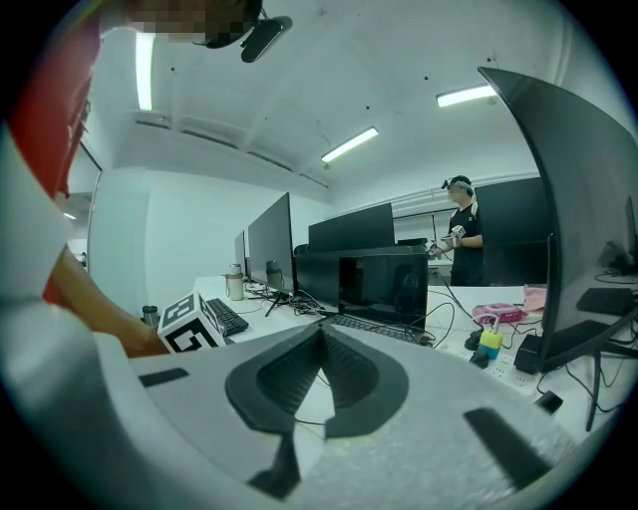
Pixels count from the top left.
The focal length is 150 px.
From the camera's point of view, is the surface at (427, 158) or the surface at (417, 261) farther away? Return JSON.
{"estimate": "surface at (427, 158)"}
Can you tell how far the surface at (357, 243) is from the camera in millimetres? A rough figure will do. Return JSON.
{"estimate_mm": 779}
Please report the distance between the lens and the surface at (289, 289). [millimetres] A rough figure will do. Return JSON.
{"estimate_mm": 525}
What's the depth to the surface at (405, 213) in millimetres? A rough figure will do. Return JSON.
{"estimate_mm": 3095}
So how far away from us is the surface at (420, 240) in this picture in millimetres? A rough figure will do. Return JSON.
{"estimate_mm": 2932}
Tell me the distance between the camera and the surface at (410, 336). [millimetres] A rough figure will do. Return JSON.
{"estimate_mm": 334}
